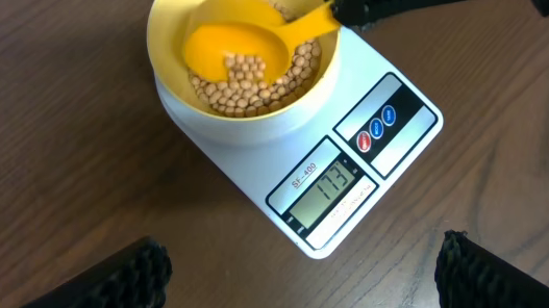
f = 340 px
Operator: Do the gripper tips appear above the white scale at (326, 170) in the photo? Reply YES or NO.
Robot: NO
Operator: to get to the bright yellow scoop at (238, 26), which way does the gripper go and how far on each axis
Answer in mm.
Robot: 38 left, then 45 up, then 131 forward
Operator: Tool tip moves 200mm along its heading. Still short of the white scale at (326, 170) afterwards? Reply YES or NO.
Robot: NO
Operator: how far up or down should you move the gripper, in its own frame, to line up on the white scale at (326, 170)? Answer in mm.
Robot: 61 down
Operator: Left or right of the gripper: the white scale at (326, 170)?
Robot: right
